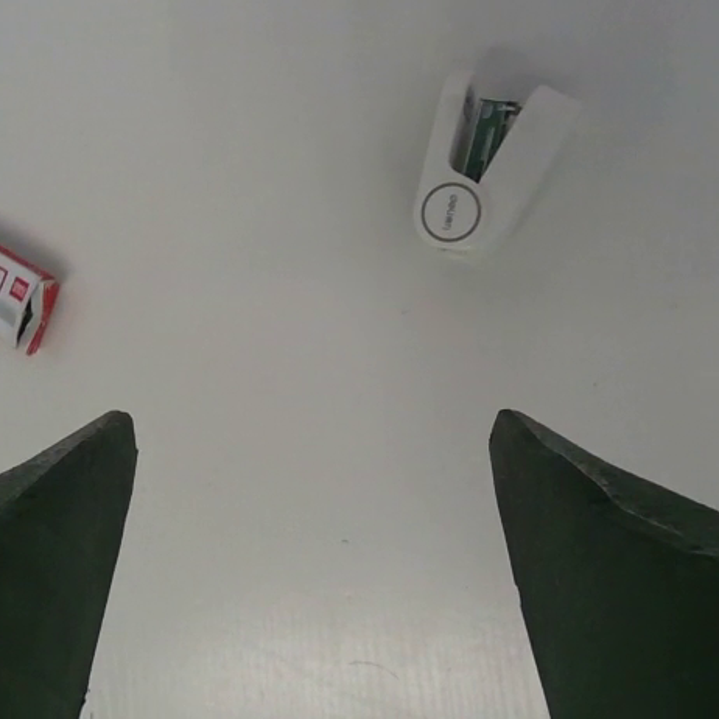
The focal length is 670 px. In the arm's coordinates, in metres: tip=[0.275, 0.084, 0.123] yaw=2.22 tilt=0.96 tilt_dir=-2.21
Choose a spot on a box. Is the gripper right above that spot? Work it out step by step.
Box: pixel (0, 287)
Where the gripper would land: (428, 393)
Offset right in the picture ≈ -0.203 m
Offset up in the picture ≈ 0.049 m
Picture right, in the arm's axes = (cos(yaw), sin(yaw)) = (cos(2.22), sin(2.22)) = (-0.605, 0.797)
Picture up, in the arm's axes = (-sin(yaw), cos(yaw)) = (-0.797, -0.605)
Move = offset right · picture right + offset up · picture up = -0.203 · (-0.605, 0.797) + 0.049 · (-0.797, -0.605) = (0.084, -0.191) m
Target = tip + move = (0.275, 0.084) + (0.084, -0.191) = (0.359, -0.107) m
Length of the move = √(0.084² + (-0.191)²) = 0.209 m
Lined up (within 0.02 m)? 0.209 ≥ 0.02, so no
